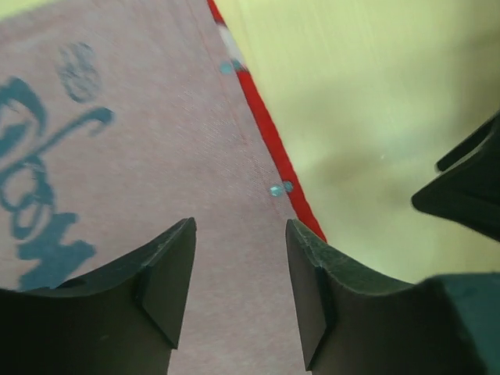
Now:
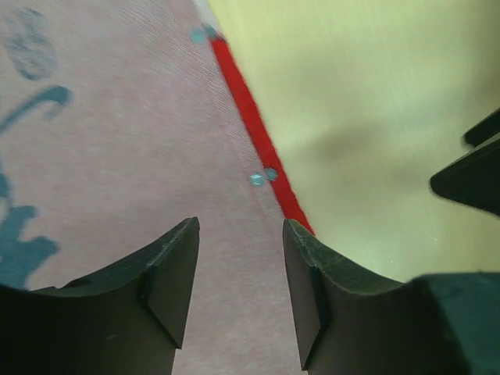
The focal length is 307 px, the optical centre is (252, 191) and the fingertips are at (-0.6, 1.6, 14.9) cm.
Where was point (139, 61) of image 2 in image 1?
[175, 88]
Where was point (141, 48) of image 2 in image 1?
[176, 77]
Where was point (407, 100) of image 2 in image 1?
[401, 130]
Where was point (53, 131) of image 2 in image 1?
[97, 147]
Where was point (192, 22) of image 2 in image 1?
[221, 56]
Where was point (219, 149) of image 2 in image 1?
[243, 164]
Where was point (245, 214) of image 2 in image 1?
[266, 221]
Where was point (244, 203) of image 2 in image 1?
[265, 211]
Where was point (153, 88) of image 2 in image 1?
[186, 111]
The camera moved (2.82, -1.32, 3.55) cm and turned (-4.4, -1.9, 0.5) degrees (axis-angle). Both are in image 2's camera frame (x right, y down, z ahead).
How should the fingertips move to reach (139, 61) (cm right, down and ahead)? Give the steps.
In image 1: (175, 88)
Lens distortion: small
Corrected for the turn = (175, 88) rotated by (4.4, 1.9, -0.5) degrees = (183, 63)
Parallax in x = 183 − 139 = 44 px
Pixels from centre = 183 − 252 = -69 px
Depth = (focal length × move right − pixels from centre × move ahead) ÷ parallax = (307 × 2.82 − (-69) × 3.55) ÷ 44 = (865.74 − (-244.95)) ÷ 44 = 1110.69 ÷ 44 = 25.2 cm
Right of the camera ≈ -9.4 cm
Down from the camera ≈ -10.8 cm
Offset = (right, down, depth) − fingertips = (-9.4, -10.8, 25.2) − (-0.6, 1.6, 14.9) = (-8.8, -12.4, 10.3) cm
Would closing now pinch that exact spot? no
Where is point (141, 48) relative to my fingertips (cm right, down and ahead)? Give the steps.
In image 1: (176, 77)
Lens distortion: small
Corrected for the turn = (176, 77) rotated by (4.4, 1.9, -0.5) degrees = (183, 51)
Parallax in x = 183 − 141 = 42 px
Pixels from centre = 183 − 252 = -69 px
Depth = (focal length × move right − pixels from centre × move ahead) ÷ parallax = (307 × 2.82 − (-69) × 3.55) ÷ 42 = (865.74 − (-244.95)) ÷ 42 = 1110.69 ÷ 42 = 26.4 cm
Right of the camera ≈ -9.7 cm
Down from the camera ≈ -12.5 cm
Offset = (right, down, depth) − fingertips = (-9.7, -12.5, 26.4) − (-0.6, 1.6, 14.9) = (-9.1, -14.1, 11.5) cm
Would closing now pinch that exact spot? no
